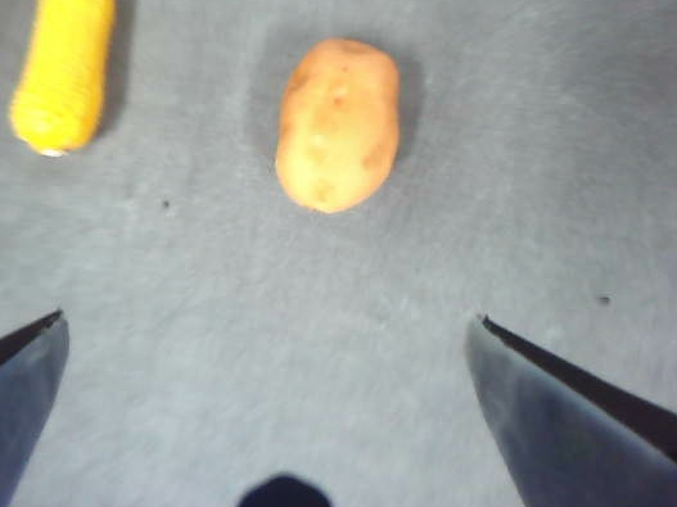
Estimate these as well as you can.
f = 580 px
How much more forward travel do the fingers need to be level with the brown-orange potato at column 338, row 123, in millimetres?
Answer: 166
Should you shift left or right to be lined up with the yellow corn cob at column 63, row 48?
Answer: left
For alignment with the yellow corn cob at column 63, row 48, how much vertical motion in the tool frame does the gripper need, in millimetres?
Answer: up 42
What would it take, sideways and vertically, for the arm to point at the brown-orange potato at column 338, row 123, in millimetres?
Answer: right 30, up 11
gripper pushed 400 mm where it points... still short of the yellow corn cob at column 63, row 48? True or false?
Answer: false
